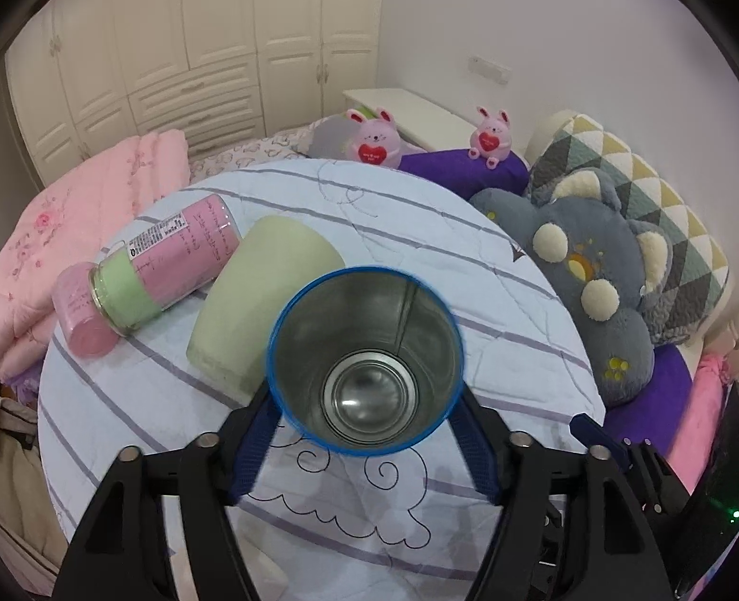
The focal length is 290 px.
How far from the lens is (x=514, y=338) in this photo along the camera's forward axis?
218 millimetres

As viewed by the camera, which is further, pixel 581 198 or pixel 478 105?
pixel 478 105

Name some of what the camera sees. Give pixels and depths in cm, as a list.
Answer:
- pink bottle [168, 258]: 17.8 cm
- pale green cup [269, 296]: 15.6 cm

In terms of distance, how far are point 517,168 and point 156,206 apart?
0.844m

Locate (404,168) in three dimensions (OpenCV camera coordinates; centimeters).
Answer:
(8.0, -29.8, 61.2)

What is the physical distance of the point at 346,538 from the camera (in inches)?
5.18

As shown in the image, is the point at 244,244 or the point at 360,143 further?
the point at 360,143

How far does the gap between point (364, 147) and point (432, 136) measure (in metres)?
0.599

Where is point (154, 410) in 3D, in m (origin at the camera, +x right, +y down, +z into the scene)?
(-0.159, 0.081, 0.162)

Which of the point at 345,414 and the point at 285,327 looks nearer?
the point at 285,327

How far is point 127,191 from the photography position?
0.621 meters

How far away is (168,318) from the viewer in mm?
206

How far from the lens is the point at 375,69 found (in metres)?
1.505

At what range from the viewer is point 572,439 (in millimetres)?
169

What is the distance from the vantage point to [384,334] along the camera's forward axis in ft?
0.410

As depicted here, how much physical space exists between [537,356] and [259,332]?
209 millimetres

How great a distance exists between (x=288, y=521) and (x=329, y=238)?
232 mm

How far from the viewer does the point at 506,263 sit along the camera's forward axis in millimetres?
267
